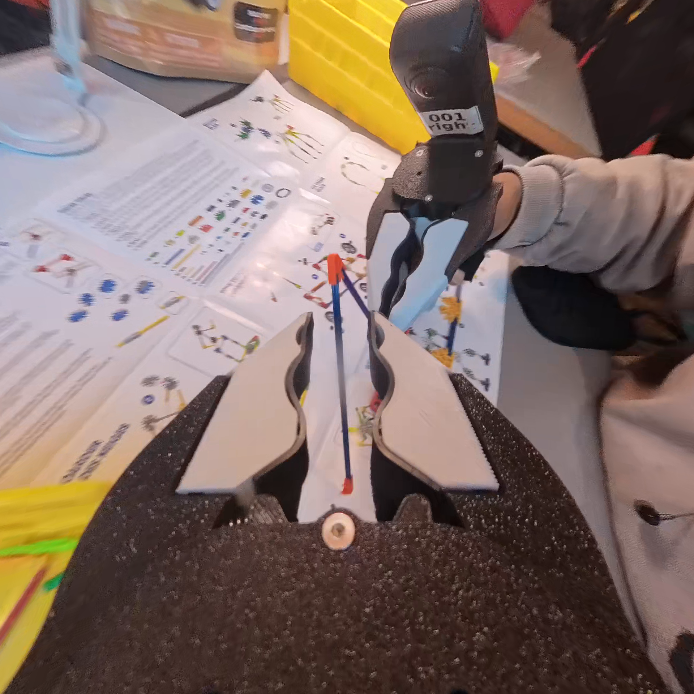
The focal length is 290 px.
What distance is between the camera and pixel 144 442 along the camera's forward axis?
18.8 cm

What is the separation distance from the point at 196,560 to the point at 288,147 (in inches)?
17.38

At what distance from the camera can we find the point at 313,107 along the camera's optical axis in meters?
0.44

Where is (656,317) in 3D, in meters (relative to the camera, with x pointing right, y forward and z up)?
(0.400, 0.376, 0.038)

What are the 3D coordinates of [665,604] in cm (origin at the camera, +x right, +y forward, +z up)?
(23.9, 21.9, -19.4)

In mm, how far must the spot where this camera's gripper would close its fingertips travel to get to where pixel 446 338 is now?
191

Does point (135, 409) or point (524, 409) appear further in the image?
point (524, 409)

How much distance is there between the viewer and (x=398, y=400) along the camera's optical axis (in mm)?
86

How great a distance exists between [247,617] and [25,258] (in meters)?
0.30

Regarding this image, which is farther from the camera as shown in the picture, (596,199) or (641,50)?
(641,50)

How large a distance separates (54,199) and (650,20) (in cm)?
148.8

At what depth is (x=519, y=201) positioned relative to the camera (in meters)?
0.26

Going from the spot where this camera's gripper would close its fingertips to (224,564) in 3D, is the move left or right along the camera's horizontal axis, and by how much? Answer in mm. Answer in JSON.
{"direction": "left", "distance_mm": 20}

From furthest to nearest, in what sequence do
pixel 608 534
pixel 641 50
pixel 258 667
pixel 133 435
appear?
pixel 641 50, pixel 608 534, pixel 133 435, pixel 258 667

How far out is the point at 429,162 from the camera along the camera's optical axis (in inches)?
8.54

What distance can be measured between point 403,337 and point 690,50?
1.30 m

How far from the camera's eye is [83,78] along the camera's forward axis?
314 millimetres

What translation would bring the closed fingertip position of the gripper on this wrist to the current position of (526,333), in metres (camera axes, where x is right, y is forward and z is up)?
(0.220, 0.203, 0.003)

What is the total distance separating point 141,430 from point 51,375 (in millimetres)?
67

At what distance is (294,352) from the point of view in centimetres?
10.5

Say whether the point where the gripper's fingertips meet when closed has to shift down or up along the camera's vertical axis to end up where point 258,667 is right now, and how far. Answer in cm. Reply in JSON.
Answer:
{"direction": "down", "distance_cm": 5.7}

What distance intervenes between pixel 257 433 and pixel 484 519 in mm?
54

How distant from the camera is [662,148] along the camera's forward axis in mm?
2189

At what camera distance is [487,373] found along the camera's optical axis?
30.6 centimetres

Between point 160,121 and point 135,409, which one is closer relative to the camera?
point 135,409

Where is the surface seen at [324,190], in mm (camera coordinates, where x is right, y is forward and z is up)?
(-28, 360, 194)

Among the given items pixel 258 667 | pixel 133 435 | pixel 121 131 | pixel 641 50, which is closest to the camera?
pixel 258 667
